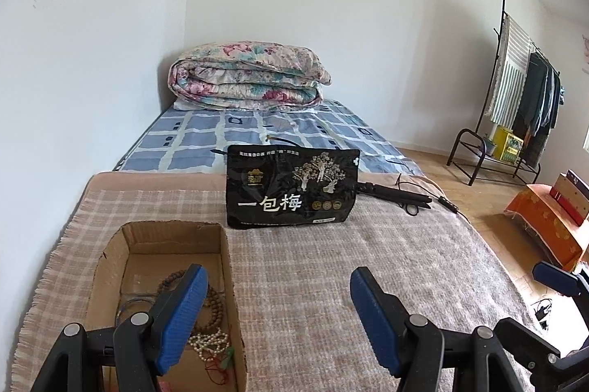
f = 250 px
The true width of the black pouch is 14.7 centimetres.
For the folded floral quilt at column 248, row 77 versus the black pouch, closer to the camera is the black pouch.
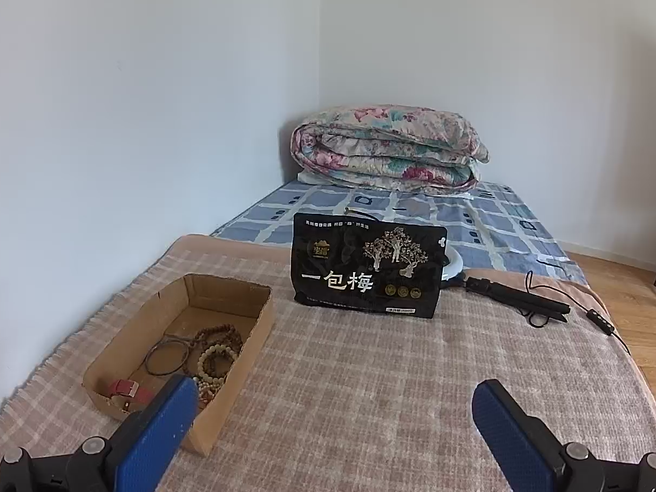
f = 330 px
The true width of the black snack bag is 14.9 centimetres.
For the folded floral quilt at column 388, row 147 versus the black snack bag, closer to the camera is the black snack bag.
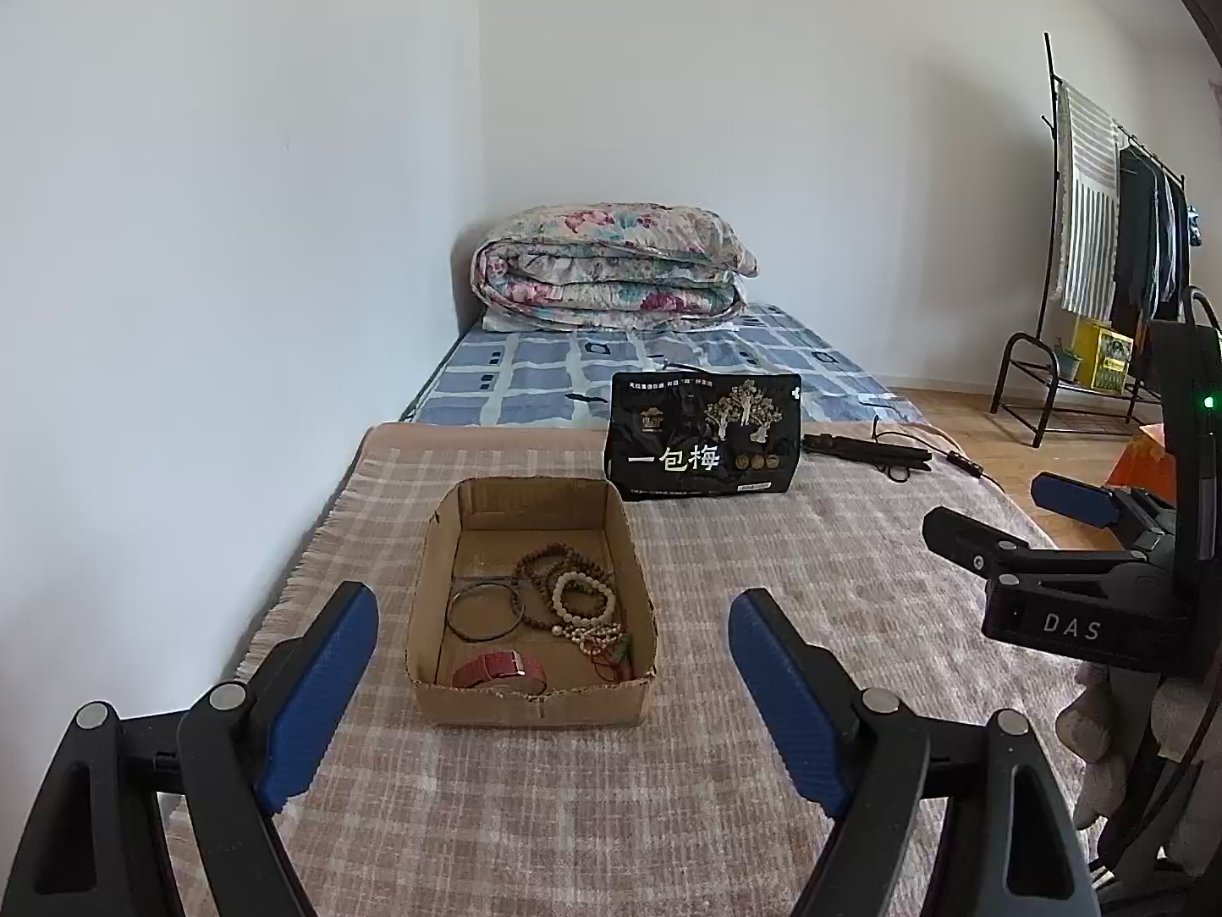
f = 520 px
For the black snack bag versus the folded floral quilt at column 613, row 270, closer to the camera is the black snack bag.
